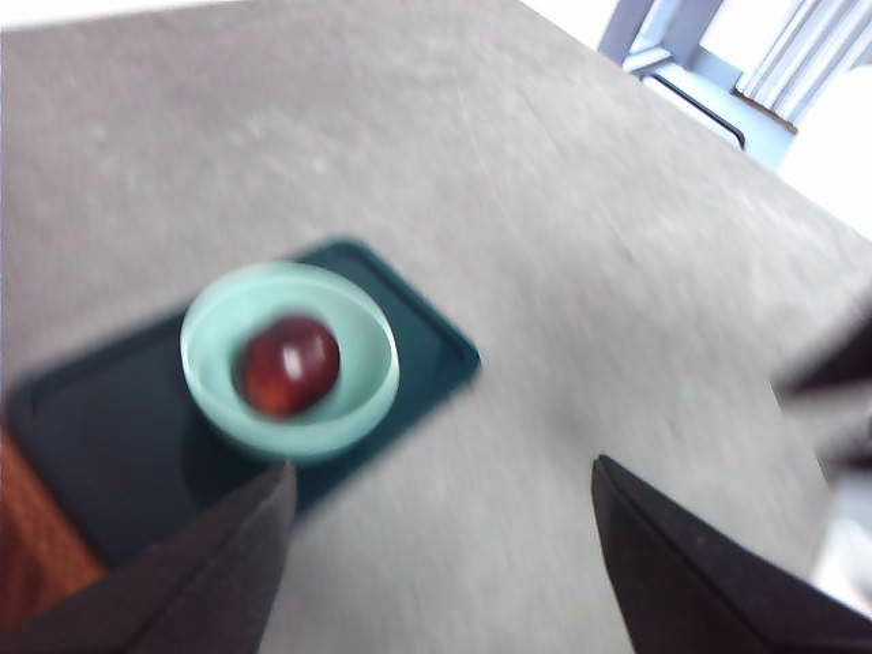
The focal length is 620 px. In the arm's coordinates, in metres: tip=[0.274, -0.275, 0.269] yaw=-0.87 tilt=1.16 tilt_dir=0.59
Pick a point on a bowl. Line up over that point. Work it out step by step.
Bowl: at (205, 356)
Where the gripper would land: below the picture
Offset right in the picture ≈ -0.101 m
Offset up in the picture ≈ 0.186 m
Picture right, in the arm's axes = (cos(yaw), sin(yaw)) = (cos(-0.87), sin(-0.87)) = (0.645, -0.764)
Picture up, in the arm's axes = (-sin(yaw), cos(yaw)) = (0.764, 0.645)
Move = offset right * picture right + offset up * picture up = -0.101 * (0.645, -0.764) + 0.186 * (0.764, 0.645) = (0.077, 0.197) m
New position = tip + move = (0.274, -0.275) + (0.077, 0.197) = (0.351, -0.078) m
Distance to move = sqrt(0.077^2 + 0.197^2) = 0.212 m
Lined up to begin with (within 0.02 m)? 0.212 >= 0.02, so no
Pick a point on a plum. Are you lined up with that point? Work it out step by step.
Plum: at (289, 364)
Where the gripper would land: below the picture
Offset right in the picture ≈ -0.051 m
Offset up in the picture ≈ 0.170 m
Picture right, in the arm's axes = (cos(yaw), sin(yaw)) = (cos(-0.87), sin(-0.87)) = (0.645, -0.764)
Picture up, in the arm's axes = (-sin(yaw), cos(yaw)) = (0.764, 0.645)
Move = offset right * picture right + offset up * picture up = -0.051 * (0.645, -0.764) + 0.170 * (0.764, 0.645) = (0.097, 0.149) m
New position = tip + move = (0.274, -0.275) + (0.097, 0.149) = (0.371, -0.126) m
Distance to move = sqrt(0.097^2 + 0.149^2) = 0.178 m
Lined up (within 0.02 m)? 0.178 >= 0.02, so no
